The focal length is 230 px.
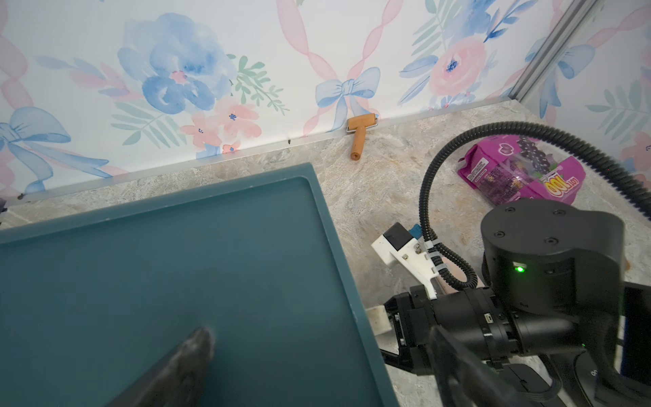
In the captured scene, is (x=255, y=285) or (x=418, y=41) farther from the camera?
(x=418, y=41)

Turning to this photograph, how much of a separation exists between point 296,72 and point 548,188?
1.498 ft

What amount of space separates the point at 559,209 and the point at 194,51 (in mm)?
462

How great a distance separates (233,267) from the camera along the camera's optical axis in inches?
4.56

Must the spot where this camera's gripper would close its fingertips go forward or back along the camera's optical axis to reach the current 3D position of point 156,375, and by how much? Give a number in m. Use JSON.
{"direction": "back", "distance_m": 0.028}

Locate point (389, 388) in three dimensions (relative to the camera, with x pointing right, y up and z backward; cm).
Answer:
(2.7, -6.6, -8.9)

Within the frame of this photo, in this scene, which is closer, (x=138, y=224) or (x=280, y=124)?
(x=138, y=224)

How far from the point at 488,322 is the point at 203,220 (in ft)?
0.740

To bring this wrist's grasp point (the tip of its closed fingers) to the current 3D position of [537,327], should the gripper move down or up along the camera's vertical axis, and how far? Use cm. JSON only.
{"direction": "down", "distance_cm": 3.4}

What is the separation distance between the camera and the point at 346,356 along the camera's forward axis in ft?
0.314

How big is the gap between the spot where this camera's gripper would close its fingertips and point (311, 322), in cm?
0.9

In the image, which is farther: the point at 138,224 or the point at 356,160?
the point at 356,160

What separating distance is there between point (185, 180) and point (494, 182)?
0.550 m

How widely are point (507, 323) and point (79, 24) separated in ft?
1.836

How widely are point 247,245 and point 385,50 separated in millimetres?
469

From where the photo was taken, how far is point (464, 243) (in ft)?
1.208

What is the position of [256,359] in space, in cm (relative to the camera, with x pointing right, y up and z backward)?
(-2.7, -6.0, -9.6)

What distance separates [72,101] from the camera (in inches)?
13.49

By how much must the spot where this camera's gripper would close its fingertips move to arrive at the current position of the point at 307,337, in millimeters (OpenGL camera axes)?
(-6, -3, -4)

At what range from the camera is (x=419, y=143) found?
49.2 cm

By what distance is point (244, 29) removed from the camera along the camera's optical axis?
1.143 ft

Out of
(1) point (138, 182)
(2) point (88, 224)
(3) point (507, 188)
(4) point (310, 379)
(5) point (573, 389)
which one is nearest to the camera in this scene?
(4) point (310, 379)

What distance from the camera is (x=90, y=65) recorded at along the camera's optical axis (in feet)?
1.052

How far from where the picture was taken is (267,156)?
1.515 ft

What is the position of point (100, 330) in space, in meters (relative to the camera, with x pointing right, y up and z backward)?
(-0.098, -0.051, -0.100)

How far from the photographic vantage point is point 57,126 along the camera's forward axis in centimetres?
35.9

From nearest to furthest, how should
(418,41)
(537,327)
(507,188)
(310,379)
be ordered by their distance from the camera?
(310,379)
(537,327)
(507,188)
(418,41)
